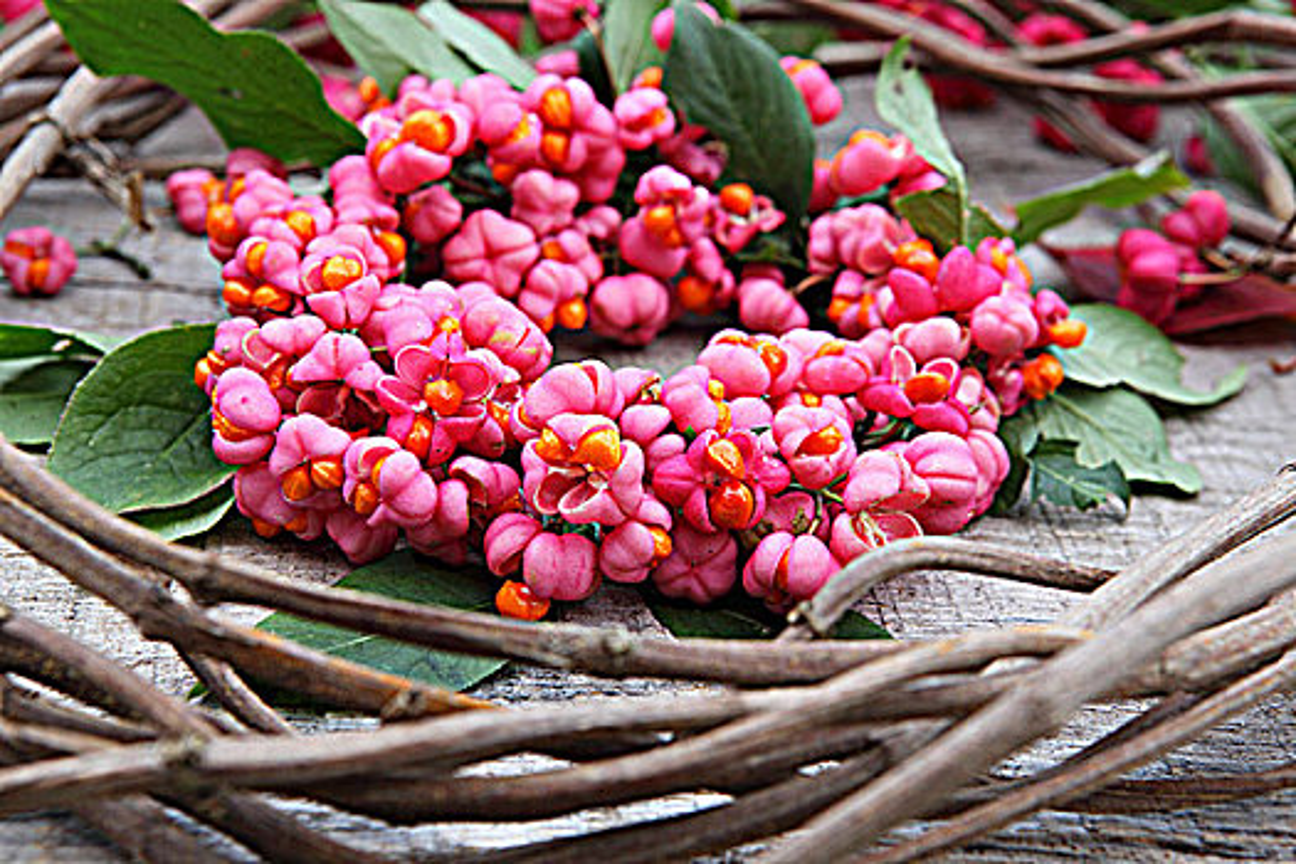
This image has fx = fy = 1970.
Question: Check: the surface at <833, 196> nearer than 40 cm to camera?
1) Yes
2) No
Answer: 1

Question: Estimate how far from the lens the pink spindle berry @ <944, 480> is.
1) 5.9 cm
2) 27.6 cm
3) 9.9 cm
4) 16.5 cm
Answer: 2

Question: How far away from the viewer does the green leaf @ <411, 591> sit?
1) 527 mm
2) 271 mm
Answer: 2

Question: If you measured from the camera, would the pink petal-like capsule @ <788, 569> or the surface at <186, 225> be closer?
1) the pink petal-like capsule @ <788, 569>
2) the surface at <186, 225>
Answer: 1

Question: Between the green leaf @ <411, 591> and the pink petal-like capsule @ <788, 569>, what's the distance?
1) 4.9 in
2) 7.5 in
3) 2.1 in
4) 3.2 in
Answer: 3

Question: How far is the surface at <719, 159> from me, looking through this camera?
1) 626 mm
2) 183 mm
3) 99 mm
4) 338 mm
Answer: 4

